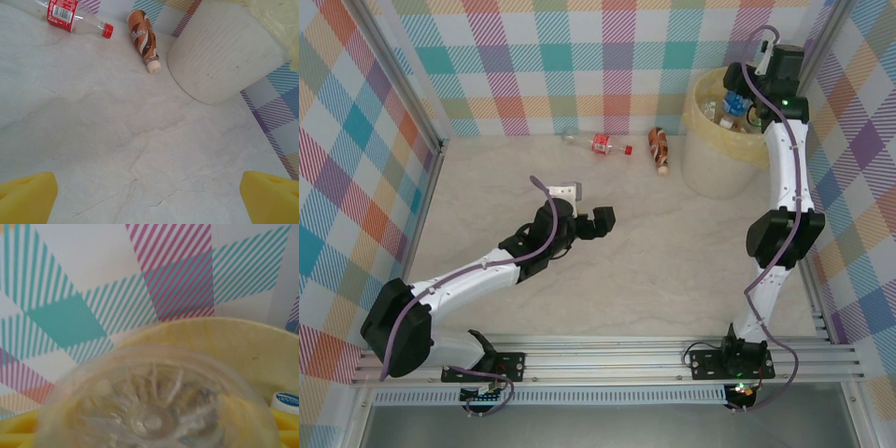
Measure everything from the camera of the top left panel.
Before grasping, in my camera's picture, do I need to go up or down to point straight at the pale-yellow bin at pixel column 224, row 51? up
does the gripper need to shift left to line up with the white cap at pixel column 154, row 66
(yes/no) No.
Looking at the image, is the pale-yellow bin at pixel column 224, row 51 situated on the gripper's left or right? right
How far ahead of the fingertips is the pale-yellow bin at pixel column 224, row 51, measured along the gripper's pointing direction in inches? 12.6
